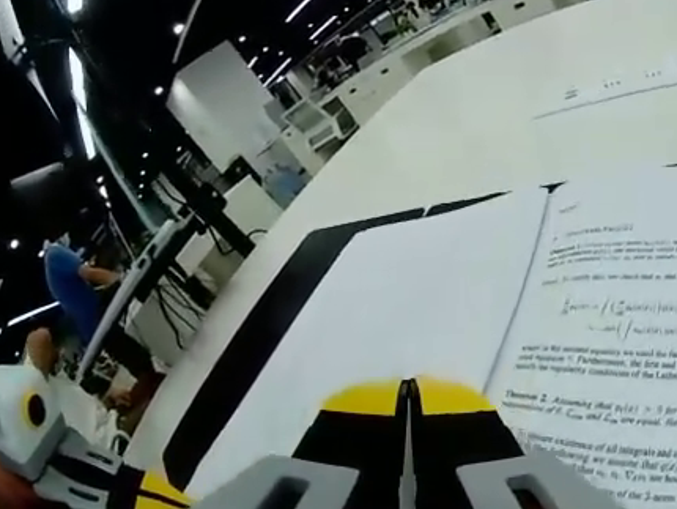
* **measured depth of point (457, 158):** 290mm
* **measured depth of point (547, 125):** 222mm
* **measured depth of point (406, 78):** 2126mm
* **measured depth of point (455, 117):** 376mm
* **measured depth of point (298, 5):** 4400mm
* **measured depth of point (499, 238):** 166mm
